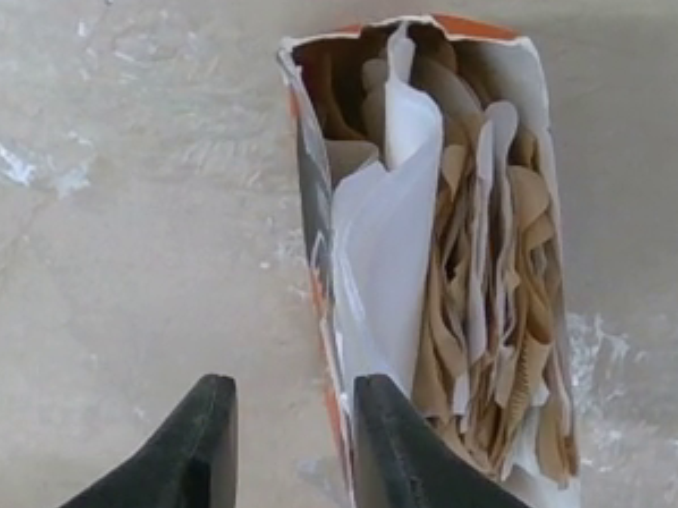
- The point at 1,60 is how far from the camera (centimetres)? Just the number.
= 35.8
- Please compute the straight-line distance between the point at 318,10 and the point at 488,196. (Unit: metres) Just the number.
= 0.149
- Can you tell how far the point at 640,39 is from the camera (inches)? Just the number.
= 13.5
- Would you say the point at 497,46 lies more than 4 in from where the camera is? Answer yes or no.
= Yes
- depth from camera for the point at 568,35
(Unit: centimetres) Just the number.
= 34.5
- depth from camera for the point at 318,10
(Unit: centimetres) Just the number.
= 34.8
